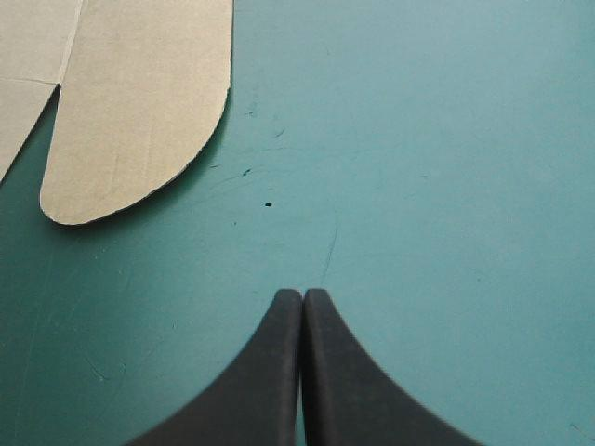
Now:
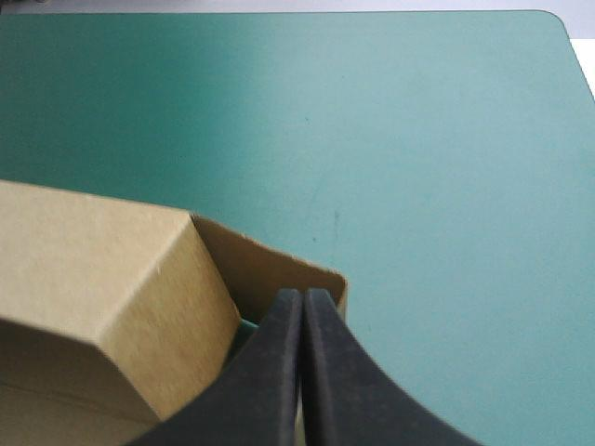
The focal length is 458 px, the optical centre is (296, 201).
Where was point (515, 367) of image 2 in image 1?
[529, 93]
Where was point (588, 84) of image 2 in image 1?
out of view
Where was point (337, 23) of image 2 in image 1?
out of view
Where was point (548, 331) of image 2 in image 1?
[567, 56]
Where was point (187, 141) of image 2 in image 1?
out of view
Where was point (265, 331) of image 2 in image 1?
on the gripper
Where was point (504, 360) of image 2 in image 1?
[514, 86]
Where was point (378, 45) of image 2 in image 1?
out of view
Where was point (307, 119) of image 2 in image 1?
out of view
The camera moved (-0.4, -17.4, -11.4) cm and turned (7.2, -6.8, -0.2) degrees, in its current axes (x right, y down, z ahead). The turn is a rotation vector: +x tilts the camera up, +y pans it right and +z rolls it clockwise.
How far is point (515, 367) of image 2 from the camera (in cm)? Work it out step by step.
In image 1: (529, 93)
Lens distortion: small
With the camera's turn undone = (529, 93) rotated by (-7.2, 6.8, 0.2) degrees = (596, 148)
Disparity in y = 148 - 367 = -219 px
Pixels from centre = 148 - 201 = -53 px
Depth = (focal length * move down - pixels from centre * move ahead) / disparity = (458 * (-17.4) - (-53) * (-11.4)) / (-219) = (-7969.2 - 604.2) / (-219) = -8573.4 / (-219) = 39.1 cm
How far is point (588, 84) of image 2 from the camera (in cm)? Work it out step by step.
In image 1: out of view, so can't triangulate
Estimated depth ≈ 58.4 cm
